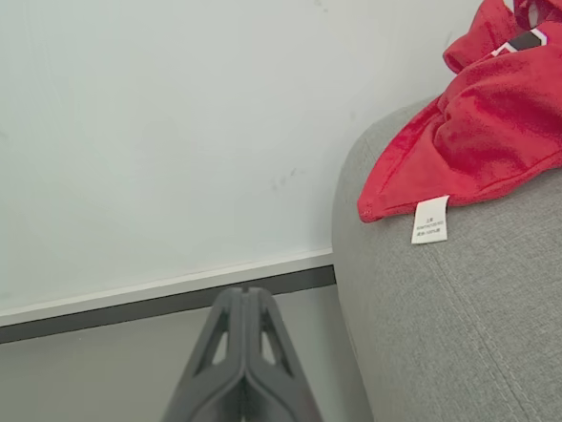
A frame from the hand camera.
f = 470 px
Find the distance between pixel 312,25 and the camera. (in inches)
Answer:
22.7
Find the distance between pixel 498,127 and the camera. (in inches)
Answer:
12.0
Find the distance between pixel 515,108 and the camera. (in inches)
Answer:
11.8
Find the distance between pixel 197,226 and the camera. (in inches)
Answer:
27.6
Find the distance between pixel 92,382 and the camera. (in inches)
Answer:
26.6
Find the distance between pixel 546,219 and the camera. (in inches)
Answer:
10.9
